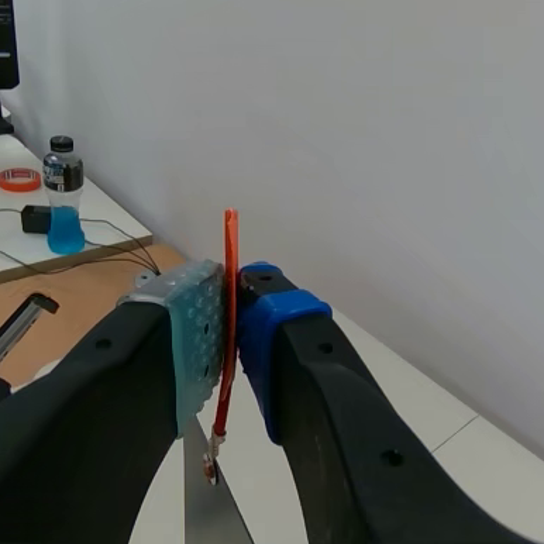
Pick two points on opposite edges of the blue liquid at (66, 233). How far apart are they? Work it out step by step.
True span ≈ 9.0 cm
Endpoints: (66, 207), (66, 254)
Apparent span = 254 − 207 = 47 px
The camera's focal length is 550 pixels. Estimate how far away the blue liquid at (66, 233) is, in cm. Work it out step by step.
Depth = focal length × true span ÷ apparent span = 550 × 9.0 ÷ 47 = 105.3 cm
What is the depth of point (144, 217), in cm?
121.5
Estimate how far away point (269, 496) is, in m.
0.454
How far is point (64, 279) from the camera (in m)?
1.006
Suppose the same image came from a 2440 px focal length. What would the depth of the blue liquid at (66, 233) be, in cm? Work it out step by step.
Depth = focal length × true span ÷ apparent span = 2440 × 9.0 ÷ 47 = 467.2 cm
